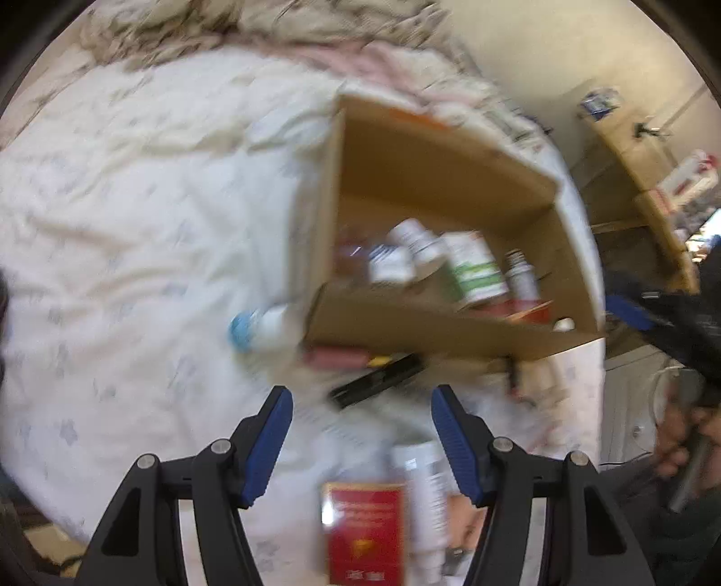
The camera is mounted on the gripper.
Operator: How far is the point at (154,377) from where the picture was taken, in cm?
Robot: 16.8
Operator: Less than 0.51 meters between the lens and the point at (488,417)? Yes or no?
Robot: yes
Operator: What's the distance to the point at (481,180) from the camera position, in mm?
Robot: 269
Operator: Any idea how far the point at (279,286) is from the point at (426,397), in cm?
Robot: 15.9
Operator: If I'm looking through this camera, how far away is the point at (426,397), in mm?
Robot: 234
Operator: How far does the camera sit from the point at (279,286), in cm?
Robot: 22.6
